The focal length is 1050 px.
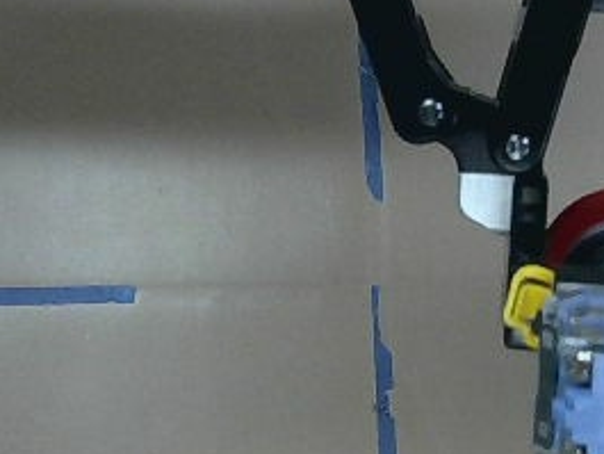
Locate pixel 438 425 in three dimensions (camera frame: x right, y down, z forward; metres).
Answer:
(0.077, 0.111, 0.588)

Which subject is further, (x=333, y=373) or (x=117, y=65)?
(x=117, y=65)

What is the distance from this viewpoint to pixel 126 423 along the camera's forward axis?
1.906ft

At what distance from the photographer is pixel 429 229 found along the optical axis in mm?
620

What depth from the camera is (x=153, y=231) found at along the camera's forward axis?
0.613 meters

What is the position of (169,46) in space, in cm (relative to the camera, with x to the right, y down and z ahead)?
(-7.9, -10.9, 64.7)

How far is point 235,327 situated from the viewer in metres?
0.599

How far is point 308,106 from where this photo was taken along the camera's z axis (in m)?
0.639

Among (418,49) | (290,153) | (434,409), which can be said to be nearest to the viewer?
(418,49)

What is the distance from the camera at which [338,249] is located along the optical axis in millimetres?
614

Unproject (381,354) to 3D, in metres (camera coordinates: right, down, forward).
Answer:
(0.045, 0.073, 0.598)

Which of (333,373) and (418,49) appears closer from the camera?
(418,49)

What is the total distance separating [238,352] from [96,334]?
0.078m

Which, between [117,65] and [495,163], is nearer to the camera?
[495,163]

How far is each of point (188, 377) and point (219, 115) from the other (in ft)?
0.514

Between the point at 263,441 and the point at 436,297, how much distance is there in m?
0.128

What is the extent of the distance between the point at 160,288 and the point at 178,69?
0.135 meters

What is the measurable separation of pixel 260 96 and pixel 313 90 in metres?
0.032

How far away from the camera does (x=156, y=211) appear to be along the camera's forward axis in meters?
0.616

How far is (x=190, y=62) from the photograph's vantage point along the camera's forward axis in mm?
644

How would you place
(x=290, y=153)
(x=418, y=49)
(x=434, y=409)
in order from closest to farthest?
(x=418, y=49) → (x=434, y=409) → (x=290, y=153)

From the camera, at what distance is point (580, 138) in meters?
0.642
